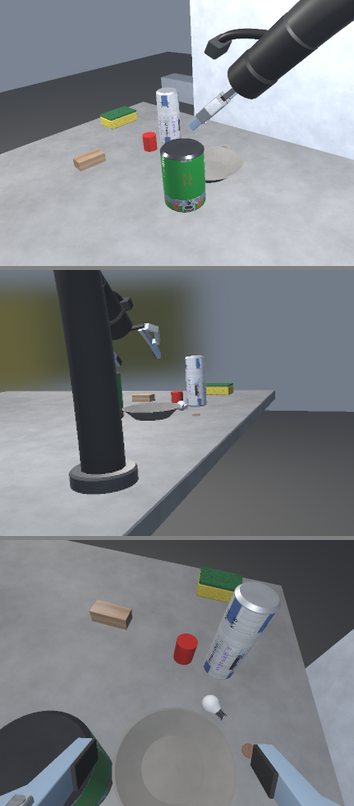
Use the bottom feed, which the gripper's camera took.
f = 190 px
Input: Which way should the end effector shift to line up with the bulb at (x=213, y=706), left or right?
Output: Right
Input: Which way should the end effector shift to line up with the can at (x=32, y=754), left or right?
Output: Left
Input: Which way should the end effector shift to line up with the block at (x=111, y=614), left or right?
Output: Left
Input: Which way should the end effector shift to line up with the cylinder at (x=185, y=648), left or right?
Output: Right
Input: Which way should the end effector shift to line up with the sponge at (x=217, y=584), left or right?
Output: Right
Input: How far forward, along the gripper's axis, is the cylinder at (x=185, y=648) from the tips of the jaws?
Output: 7.7 inches
